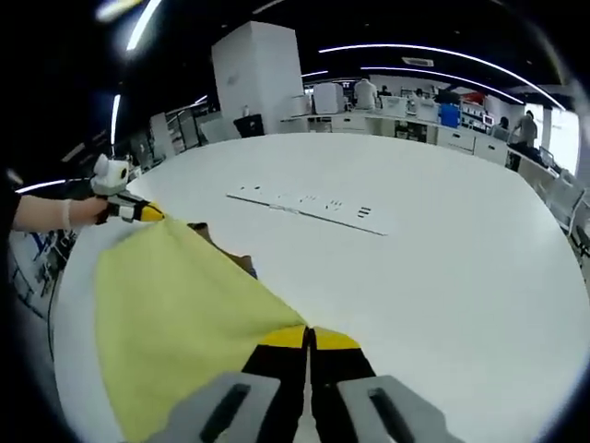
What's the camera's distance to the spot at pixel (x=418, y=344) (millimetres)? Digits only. 110
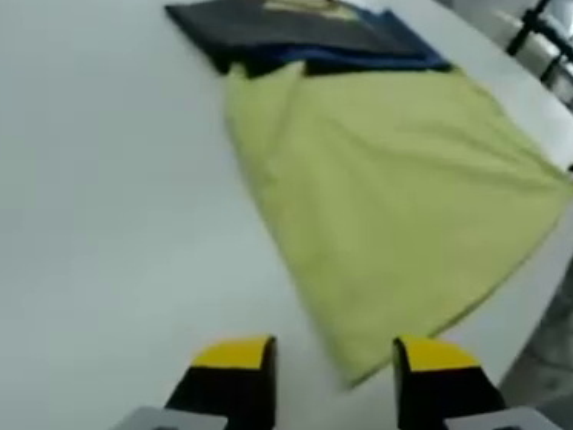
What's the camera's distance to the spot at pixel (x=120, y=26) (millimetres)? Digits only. 256
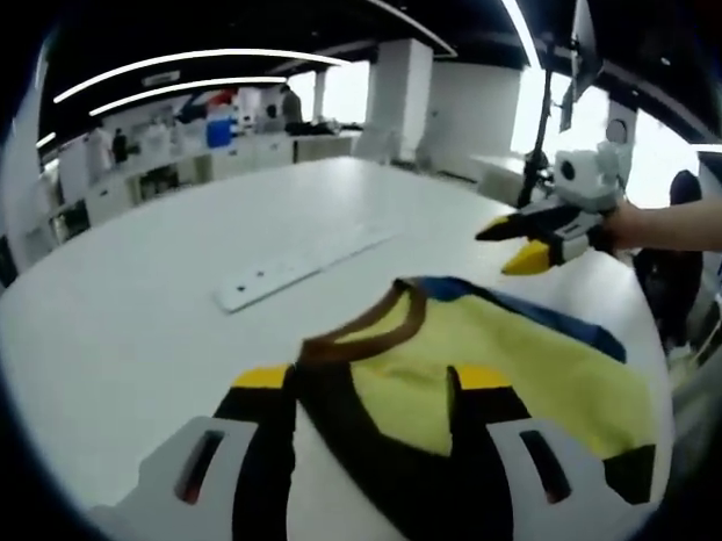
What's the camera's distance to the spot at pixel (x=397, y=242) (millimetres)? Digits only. 386
